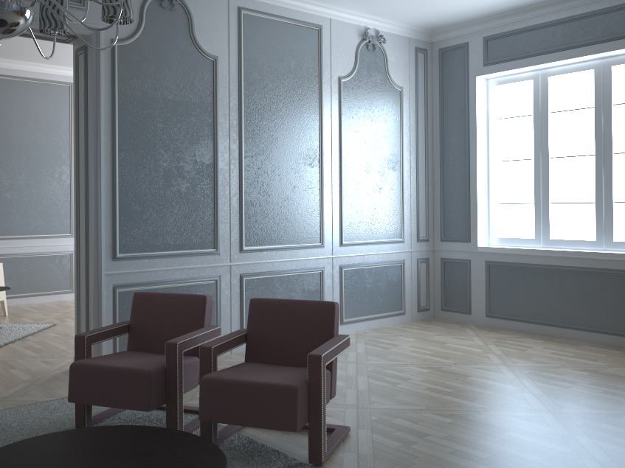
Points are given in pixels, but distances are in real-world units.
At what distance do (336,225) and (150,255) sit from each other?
1.74 m

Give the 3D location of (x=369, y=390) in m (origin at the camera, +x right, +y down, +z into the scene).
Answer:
(0.33, 0.91, 3.90)

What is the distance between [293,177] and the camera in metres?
5.19

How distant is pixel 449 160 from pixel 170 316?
143 inches

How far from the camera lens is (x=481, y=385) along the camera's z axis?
4.01 metres

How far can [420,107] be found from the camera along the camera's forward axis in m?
6.20

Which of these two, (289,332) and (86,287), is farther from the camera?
(86,287)

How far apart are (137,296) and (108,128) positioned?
1.27 metres

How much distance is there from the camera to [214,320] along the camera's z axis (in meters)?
4.74

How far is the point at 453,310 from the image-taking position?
245 inches

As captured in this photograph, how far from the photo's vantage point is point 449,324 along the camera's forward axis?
19.8ft

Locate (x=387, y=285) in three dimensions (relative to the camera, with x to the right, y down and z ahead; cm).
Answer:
(68, 46, 596)

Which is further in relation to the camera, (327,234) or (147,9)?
(327,234)

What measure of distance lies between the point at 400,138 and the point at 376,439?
138 inches

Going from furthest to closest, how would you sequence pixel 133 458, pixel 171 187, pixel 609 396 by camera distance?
pixel 171 187 > pixel 609 396 > pixel 133 458

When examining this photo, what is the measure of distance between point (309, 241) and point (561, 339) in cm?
217

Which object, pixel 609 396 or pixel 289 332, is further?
pixel 609 396

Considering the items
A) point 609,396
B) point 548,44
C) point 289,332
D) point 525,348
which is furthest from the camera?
point 548,44

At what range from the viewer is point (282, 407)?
8.73ft

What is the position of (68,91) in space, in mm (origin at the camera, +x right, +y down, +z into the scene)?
(-2889, -1697, 7599)

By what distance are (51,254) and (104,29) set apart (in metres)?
5.98

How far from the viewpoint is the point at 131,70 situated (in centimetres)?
425

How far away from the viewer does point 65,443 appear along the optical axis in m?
2.35
